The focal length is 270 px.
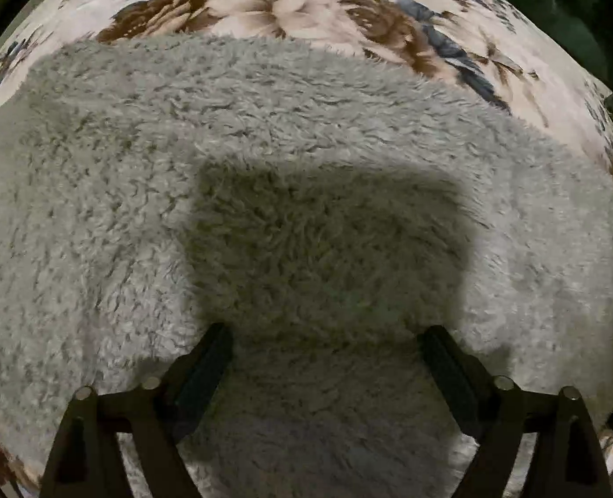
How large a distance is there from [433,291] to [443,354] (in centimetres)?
2.9

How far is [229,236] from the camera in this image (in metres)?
0.10

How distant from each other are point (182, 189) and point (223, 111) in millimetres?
39

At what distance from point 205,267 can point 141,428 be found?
0.06 meters

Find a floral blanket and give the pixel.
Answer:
(306, 5)

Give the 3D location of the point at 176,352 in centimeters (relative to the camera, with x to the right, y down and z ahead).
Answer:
(-5.4, 4.2, 9.6)

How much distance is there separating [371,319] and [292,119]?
9.0 cm

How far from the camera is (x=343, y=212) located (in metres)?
0.10

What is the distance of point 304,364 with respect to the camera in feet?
0.32

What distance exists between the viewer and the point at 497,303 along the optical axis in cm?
10.4

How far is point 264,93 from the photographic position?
0.353ft

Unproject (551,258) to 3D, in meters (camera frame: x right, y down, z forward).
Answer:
(0.137, 0.005, 0.106)

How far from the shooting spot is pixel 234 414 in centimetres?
9.3

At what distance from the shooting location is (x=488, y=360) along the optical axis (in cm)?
10.1

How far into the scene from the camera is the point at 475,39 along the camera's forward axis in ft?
0.51
